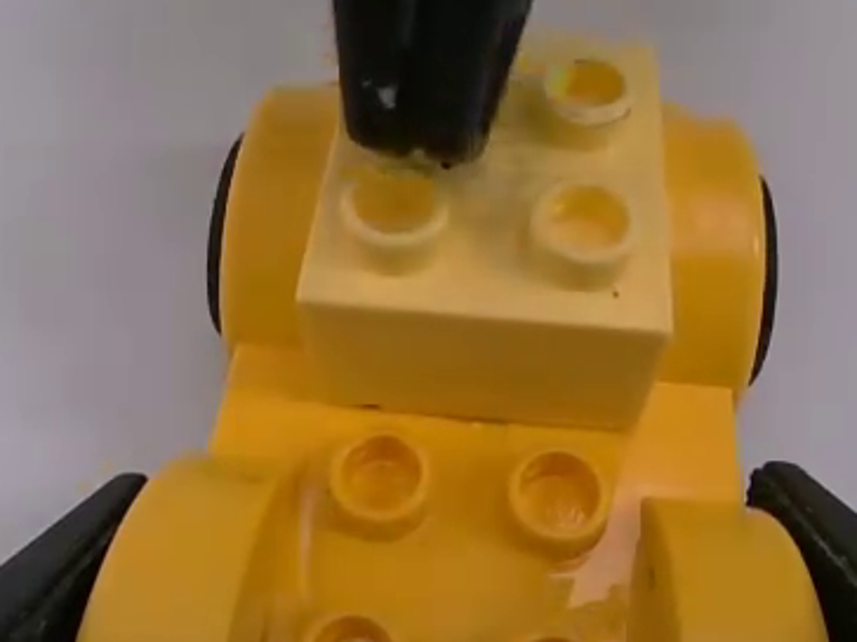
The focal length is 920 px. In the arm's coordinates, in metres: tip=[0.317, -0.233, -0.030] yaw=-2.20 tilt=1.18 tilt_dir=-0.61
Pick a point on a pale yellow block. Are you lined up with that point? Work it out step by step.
Pale yellow block: at (493, 302)
Going straight down, the gripper lands at: (458, 520)
Offset right in the image: about 0.005 m
Offset up in the image: about 0.007 m
Image right, in the arm's axes = (cos(yaw), sin(yaw)) = (cos(-2.20), sin(-2.20)) = (-0.589, -0.808)
Image up, in the arm's axes = (-sin(yaw), cos(yaw)) = (0.808, -0.589)
Move = offset right * image right + offset up * image up = 0.005 * (-0.589, -0.808) + 0.007 * (0.808, -0.589) = (0.003, -0.008) m
Goal = tip + move = (0.317, -0.233) + (0.003, -0.008) = (0.320, -0.241) m
Length of the move = sqrt(0.003^2 + (-0.008)^2) = 0.009 m
Lined up (within 0.02 m)? 0.009 < 0.02, so yes
